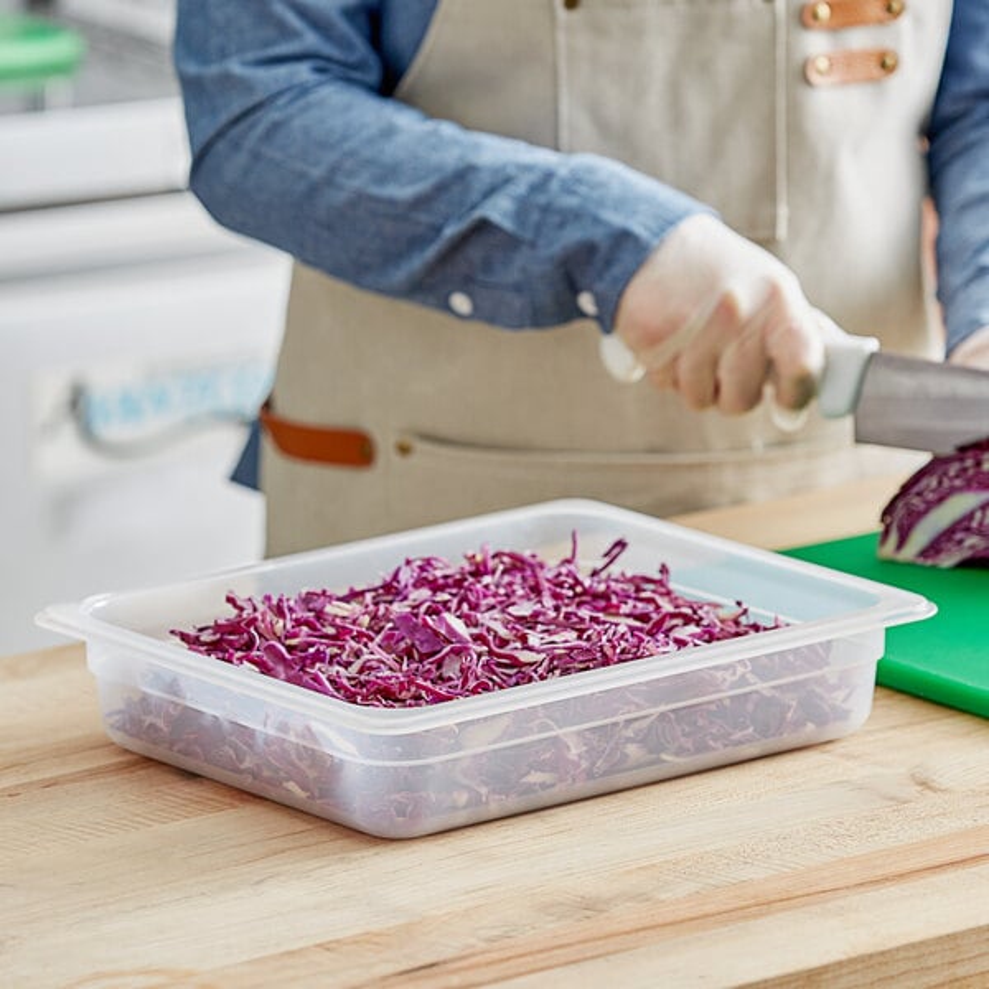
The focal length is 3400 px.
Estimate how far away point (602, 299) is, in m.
1.688
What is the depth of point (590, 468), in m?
1.851
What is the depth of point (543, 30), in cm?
181.6
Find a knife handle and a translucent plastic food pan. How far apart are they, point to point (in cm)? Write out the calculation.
Knife handle: at (829, 383), depth ≈ 167.7 cm
Translucent plastic food pan: at (493, 724), depth ≈ 136.2 cm
Gap across the image ≈ 22.2 cm
Depth gap = 167.7 - 136.2 = 31.5 cm
Straight-line distance = sqrt(gap across the image^2 + depth gap^2) = sqrt(22.2^2 + 31.5^2) = 38.5 cm
